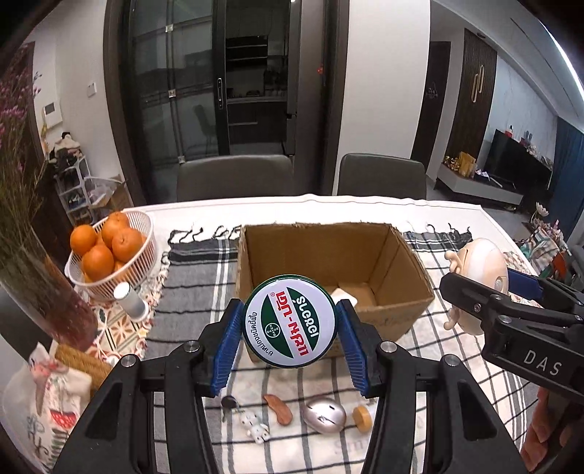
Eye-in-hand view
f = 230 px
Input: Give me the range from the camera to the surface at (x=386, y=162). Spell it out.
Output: seventy centimetres
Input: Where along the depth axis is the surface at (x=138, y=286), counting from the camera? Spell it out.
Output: forty centimetres
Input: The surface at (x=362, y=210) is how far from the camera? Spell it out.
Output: sixty-three centimetres
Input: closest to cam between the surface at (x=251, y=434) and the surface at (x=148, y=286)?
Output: the surface at (x=251, y=434)
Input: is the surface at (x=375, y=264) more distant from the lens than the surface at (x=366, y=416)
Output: yes
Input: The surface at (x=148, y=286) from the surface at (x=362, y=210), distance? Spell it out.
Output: fifty-nine centimetres
